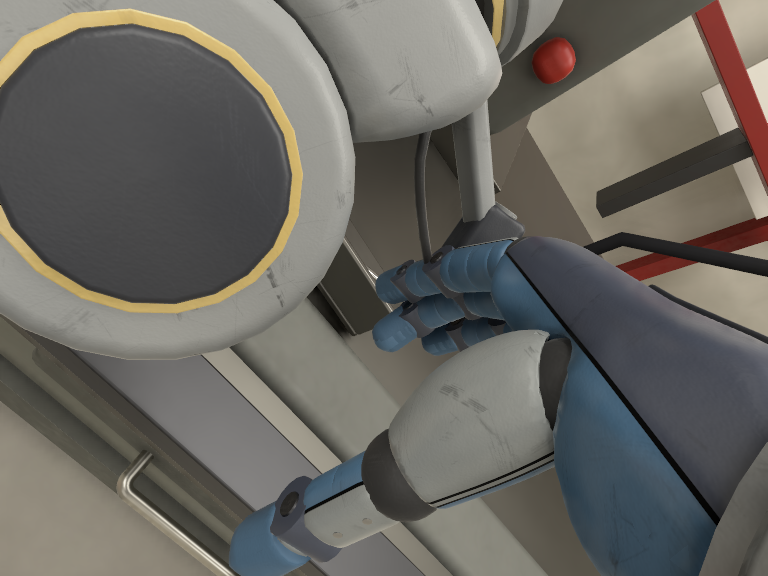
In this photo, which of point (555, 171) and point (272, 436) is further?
point (555, 171)

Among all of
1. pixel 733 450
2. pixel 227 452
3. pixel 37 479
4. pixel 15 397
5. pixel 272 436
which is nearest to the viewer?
pixel 733 450

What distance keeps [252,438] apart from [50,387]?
0.682m

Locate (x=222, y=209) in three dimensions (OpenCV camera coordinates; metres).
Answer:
(-0.027, -0.013, 0.076)

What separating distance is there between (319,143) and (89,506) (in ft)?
3.732

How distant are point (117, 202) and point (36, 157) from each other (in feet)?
0.038

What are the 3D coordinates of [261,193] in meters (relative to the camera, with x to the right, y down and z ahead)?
(-0.021, -0.016, 0.078)

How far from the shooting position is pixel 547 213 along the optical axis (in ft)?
3.309

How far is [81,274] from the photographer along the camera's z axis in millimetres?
73

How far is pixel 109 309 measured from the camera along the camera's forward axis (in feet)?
0.256

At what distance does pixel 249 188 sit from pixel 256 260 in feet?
0.042

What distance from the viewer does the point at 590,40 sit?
1.862ft

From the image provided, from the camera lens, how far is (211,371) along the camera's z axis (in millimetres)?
290

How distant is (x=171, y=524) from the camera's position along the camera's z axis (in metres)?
0.511

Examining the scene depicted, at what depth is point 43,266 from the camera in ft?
0.236

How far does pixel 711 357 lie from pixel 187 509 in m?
1.031

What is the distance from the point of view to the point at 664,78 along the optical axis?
249.6 centimetres

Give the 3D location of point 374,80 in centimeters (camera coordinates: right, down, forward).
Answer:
(-0.2, -3.9, 8.5)

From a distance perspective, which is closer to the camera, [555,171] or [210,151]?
[210,151]

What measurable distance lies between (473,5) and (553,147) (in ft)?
10.291

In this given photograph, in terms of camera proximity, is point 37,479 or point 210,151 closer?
point 210,151

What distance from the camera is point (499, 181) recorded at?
0.712 meters

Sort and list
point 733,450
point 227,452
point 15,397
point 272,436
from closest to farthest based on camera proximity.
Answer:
point 733,450 < point 227,452 < point 272,436 < point 15,397
